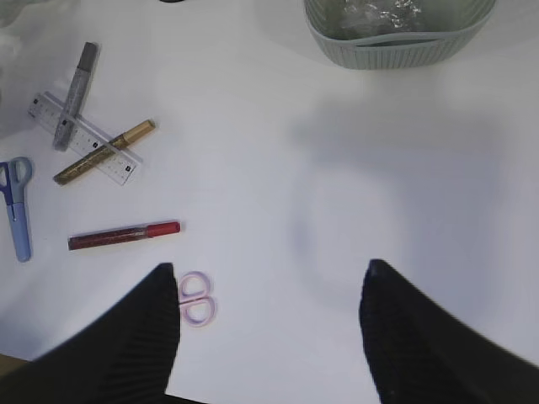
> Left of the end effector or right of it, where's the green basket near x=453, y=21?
right
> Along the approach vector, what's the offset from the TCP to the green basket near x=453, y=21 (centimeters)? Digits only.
30.4
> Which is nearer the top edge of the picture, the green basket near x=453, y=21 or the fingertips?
the green basket near x=453, y=21
